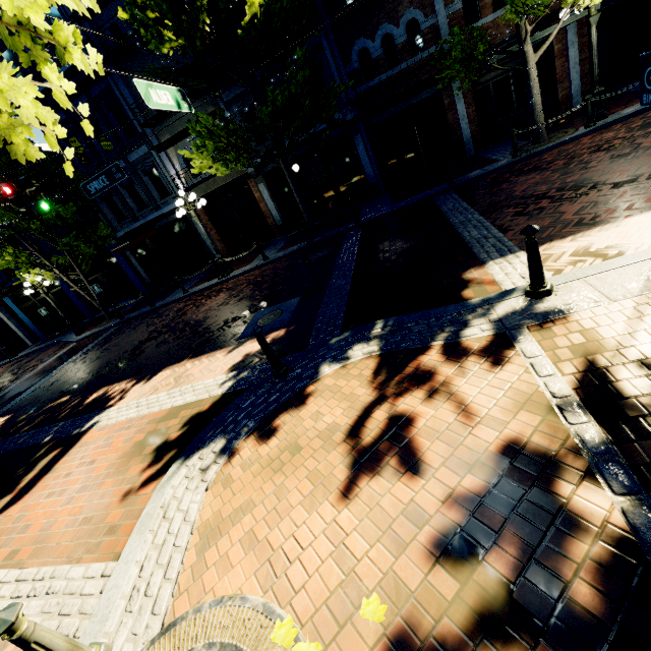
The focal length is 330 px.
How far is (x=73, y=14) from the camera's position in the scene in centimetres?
1347

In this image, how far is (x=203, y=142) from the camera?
10172 mm

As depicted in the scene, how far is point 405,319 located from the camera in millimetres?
4828

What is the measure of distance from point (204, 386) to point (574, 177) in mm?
8915

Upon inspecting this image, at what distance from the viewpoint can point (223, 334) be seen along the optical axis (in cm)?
813

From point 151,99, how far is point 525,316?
23.6ft

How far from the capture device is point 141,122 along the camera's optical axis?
15.4 metres

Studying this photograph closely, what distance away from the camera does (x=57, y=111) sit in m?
16.0

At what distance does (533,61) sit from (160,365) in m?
13.5

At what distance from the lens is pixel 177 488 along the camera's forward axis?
3.89 m

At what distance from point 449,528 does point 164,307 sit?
49.4ft

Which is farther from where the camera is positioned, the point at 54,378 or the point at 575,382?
the point at 54,378

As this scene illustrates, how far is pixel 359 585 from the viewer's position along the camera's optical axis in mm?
2174

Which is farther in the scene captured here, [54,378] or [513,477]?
[54,378]

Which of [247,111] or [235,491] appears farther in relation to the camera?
[247,111]

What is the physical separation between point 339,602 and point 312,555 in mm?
379

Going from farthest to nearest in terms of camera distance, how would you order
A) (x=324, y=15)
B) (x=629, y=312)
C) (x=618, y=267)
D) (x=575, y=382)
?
(x=324, y=15), (x=618, y=267), (x=629, y=312), (x=575, y=382)

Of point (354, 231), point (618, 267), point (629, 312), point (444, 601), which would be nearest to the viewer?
point (444, 601)

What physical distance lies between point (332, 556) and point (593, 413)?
2.26 metres

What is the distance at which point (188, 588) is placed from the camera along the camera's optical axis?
2.69m

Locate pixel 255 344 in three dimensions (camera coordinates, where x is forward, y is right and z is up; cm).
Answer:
(671, -144, -39)

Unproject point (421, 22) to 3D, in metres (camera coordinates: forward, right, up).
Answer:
(12.27, 3.62, 11.41)

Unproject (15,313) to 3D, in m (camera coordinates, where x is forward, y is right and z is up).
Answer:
(23.94, -22.78, 0.86)
